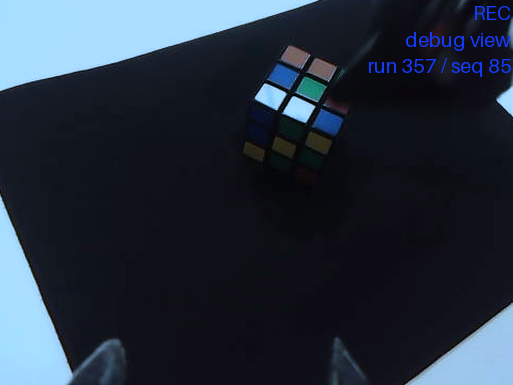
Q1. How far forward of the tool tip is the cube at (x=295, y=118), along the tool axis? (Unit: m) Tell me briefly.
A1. Something like 0.200 m.

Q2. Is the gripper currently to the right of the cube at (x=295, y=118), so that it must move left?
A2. no

